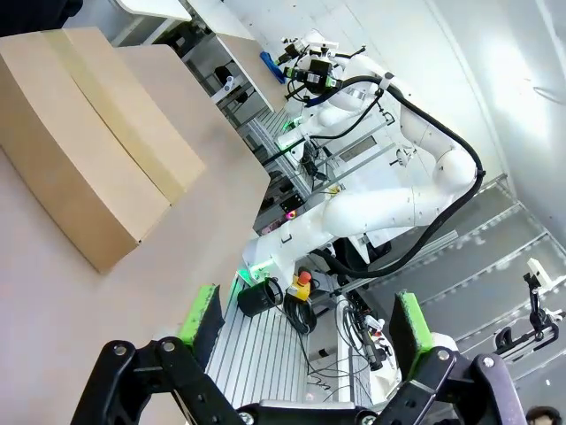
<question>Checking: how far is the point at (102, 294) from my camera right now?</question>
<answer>approximately 0.377 m</answer>
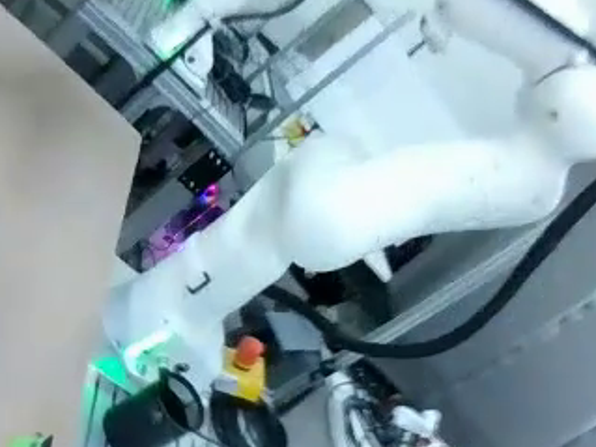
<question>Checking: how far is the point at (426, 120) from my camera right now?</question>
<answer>approximately 1.989 m</answer>
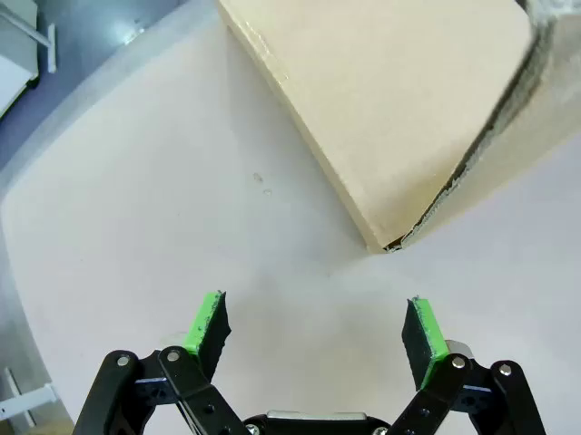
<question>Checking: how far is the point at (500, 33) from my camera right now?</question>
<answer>approximately 0.132 m</answer>
